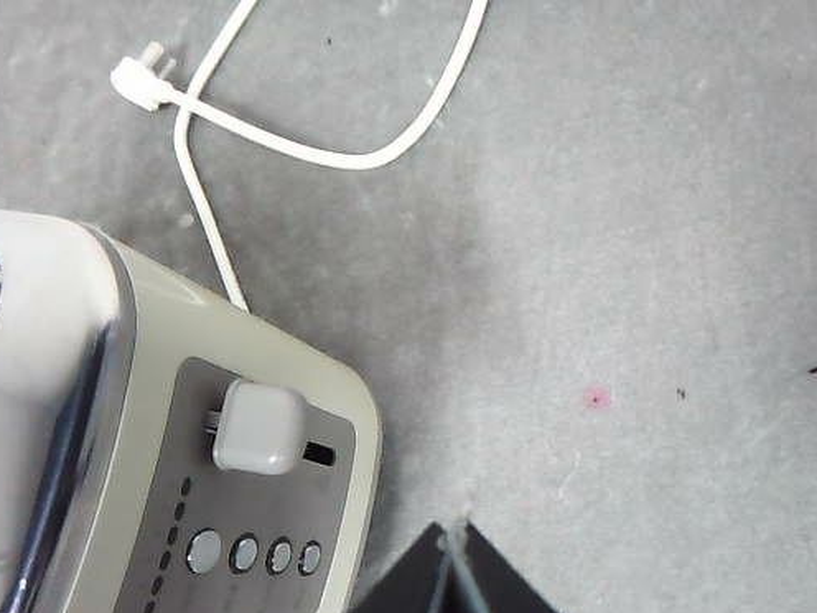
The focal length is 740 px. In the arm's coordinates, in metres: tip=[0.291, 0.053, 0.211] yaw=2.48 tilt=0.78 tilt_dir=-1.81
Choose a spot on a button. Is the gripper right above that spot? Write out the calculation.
Button: at (246, 554)
Going straight down, the gripper lands at: (641, 600)
Offset right in the picture ~ -0.117 m
Offset up in the picture ~ 0.012 m
Picture right, in the arm's axes = (cos(yaw), sin(yaw)) = (cos(2.48), sin(2.48)) = (-0.789, 0.614)
Picture up, in the arm's axes = (-sin(yaw), cos(yaw)) = (-0.614, -0.789)
Move = offset right * picture right + offset up * picture up = -0.117 * (-0.789, 0.614) + 0.012 * (-0.614, -0.789) = (0.085, -0.081) m
Goal = tip + move = (0.291, 0.053) + (0.085, -0.081) = (0.376, -0.028) m
Distance to move = sqrt(0.085**2 + (-0.081)**2) = 0.117 m
Lined up (within 0.02 m)? 0.117 >= 0.02, so no
